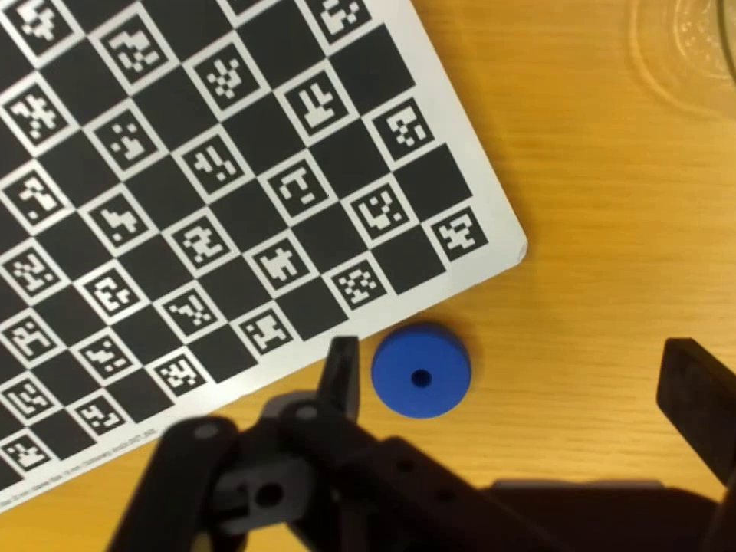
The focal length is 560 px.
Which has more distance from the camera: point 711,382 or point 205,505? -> Point 711,382.
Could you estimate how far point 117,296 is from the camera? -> 20.9 centimeters or so.
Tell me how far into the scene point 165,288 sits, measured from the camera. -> About 20.7 centimeters.
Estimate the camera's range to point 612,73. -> Depth: 17.5 centimeters.
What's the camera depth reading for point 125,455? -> Roughly 24.7 centimeters from the viewpoint.
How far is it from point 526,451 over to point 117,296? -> 16.8 centimeters or so.
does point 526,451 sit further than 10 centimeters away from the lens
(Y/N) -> Y
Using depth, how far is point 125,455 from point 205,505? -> The distance is about 18.0 centimeters.
